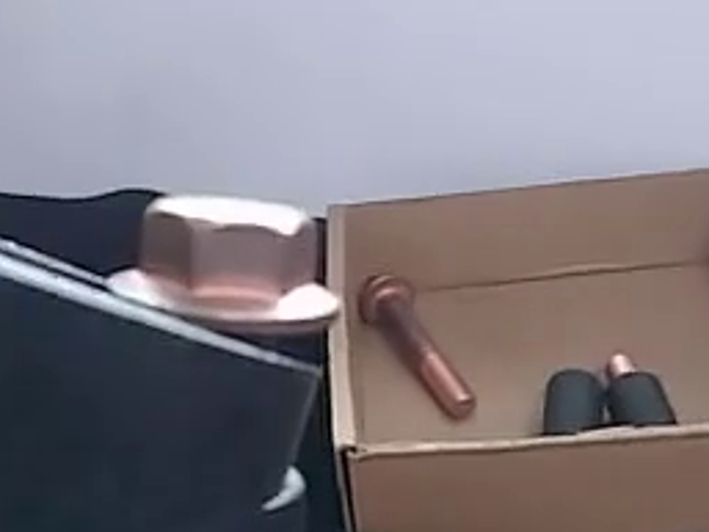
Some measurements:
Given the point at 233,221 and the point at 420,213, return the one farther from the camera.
the point at 420,213

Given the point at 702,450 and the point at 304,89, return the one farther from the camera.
the point at 304,89

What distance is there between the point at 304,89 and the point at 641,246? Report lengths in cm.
14.5 cm

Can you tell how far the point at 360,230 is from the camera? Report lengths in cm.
48.0 cm

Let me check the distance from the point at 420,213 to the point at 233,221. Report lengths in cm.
36.7 cm

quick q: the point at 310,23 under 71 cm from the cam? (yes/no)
yes

